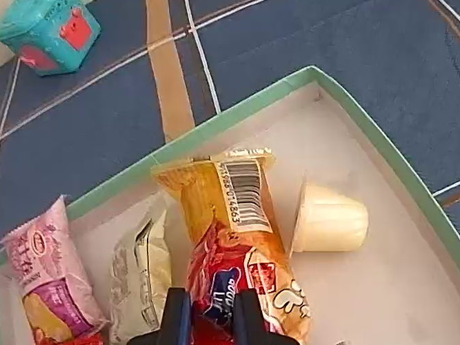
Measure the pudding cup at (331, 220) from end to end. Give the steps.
Real size ~ 3.1 cm
Edge pixels: (326, 252), (337, 191)
Apparent size = sqrt((337 - 326)**2 + (252 - 191)**2) = 62 px
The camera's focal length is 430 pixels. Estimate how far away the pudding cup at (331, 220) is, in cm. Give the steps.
Depth = focal length * real size / apparent size = 430 * 3.1 / 62 = 21.5 cm
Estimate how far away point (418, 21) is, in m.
0.274
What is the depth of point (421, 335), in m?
0.183
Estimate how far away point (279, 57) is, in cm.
31.0
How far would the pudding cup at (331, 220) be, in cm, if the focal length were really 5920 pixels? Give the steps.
Depth = focal length * real size / apparent size = 5920 * 3.1 / 62 = 296.0 cm
